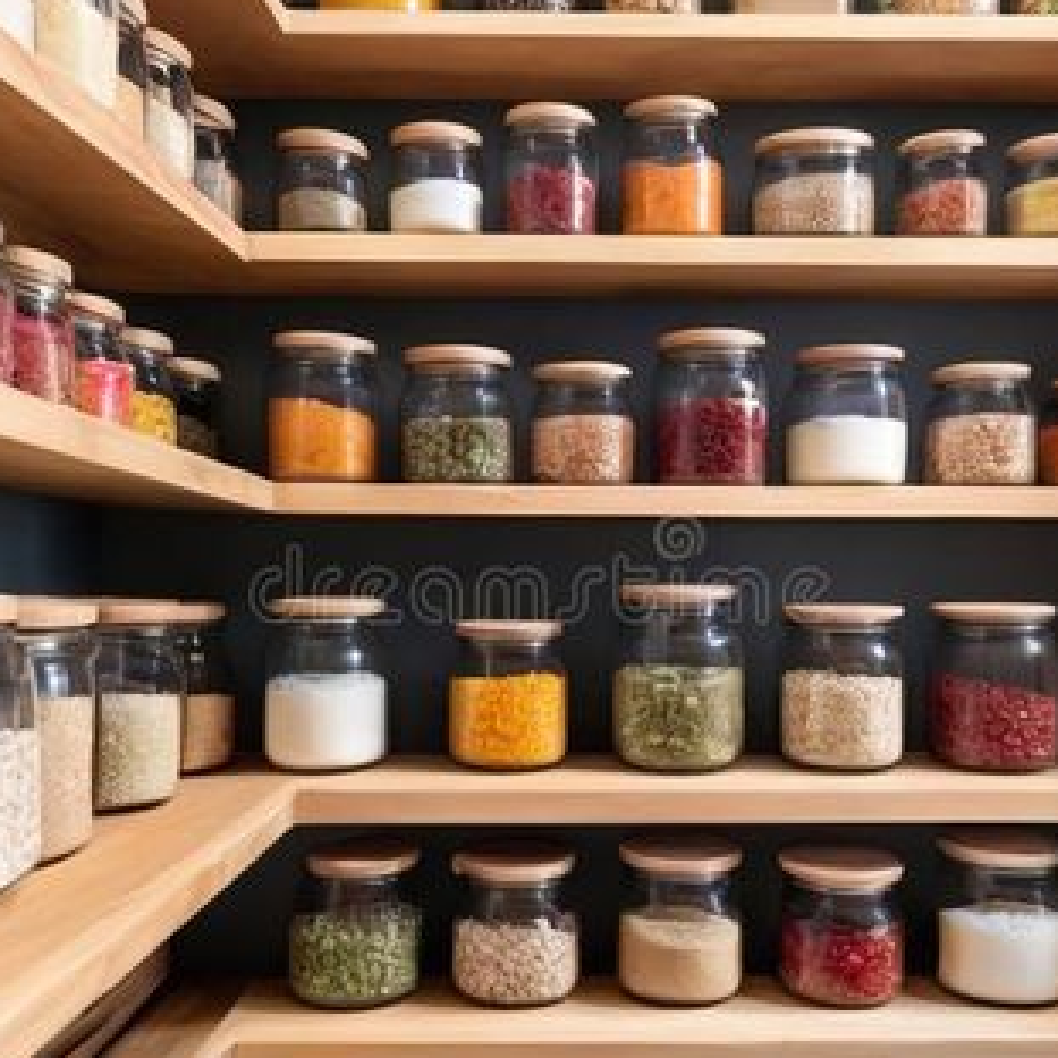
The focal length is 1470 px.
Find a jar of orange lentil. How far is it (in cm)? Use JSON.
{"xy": [508, 695], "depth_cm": 108.6}
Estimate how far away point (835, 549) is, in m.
1.200
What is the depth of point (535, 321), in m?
1.200
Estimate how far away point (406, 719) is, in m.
1.197
